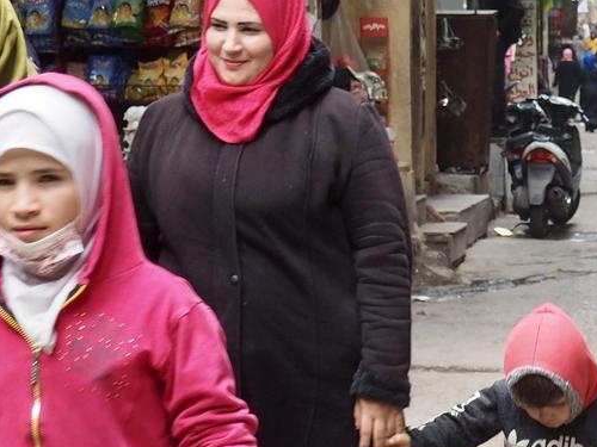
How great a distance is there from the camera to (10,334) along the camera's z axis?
2762 millimetres

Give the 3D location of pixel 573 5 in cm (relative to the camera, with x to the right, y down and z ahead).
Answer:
(780, -621, 5092)

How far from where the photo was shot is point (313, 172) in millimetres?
3799

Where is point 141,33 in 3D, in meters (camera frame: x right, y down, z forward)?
(-0.88, -1.06, 10.25)

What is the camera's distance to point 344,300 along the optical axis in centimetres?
387

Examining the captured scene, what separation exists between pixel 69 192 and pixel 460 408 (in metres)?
1.65

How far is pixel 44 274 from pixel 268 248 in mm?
1112

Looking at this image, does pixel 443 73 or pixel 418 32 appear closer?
pixel 418 32

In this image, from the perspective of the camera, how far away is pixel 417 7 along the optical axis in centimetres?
1569

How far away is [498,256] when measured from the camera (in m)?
15.7

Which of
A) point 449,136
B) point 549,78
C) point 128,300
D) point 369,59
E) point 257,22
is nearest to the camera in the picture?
point 128,300

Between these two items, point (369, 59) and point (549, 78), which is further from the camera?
point (549, 78)

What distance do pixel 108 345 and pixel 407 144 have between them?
12.1m

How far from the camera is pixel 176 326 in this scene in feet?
9.08

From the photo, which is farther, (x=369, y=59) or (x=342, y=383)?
(x=369, y=59)

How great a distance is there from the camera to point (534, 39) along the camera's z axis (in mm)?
31683

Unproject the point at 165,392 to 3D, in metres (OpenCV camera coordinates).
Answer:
(-0.20, 0.26, 2.77)

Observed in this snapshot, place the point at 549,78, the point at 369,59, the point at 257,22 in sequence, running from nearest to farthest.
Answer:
the point at 257,22 → the point at 369,59 → the point at 549,78

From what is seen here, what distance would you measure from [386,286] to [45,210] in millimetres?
1247

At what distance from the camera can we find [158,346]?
275cm

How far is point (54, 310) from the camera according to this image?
2728mm

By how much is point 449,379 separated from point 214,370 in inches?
278

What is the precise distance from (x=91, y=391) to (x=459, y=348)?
26.8ft
